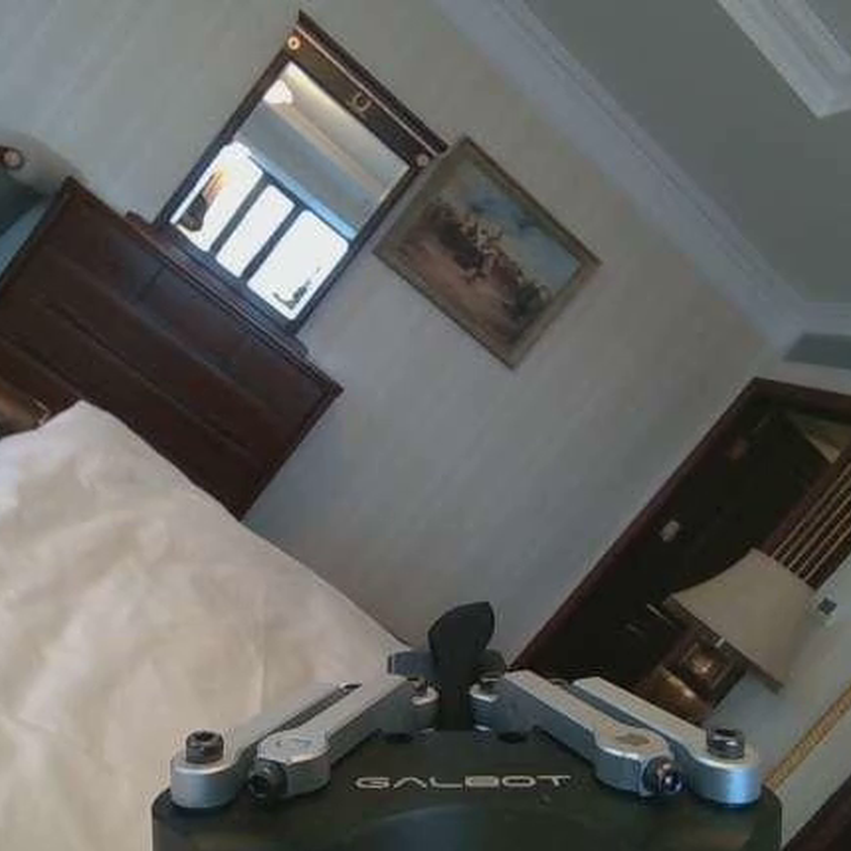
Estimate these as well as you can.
How much is the width of the framed painting at pixel x=475, y=242?
=> The estimated width of the framed painting at pixel x=475, y=242 is 80 centimetres.
Work out how far the dark dresser at pixel x=101, y=315 is from the camera's viewpoint.
=> Relative to the camera, the dark dresser at pixel x=101, y=315 sits at a depth of 270 centimetres.
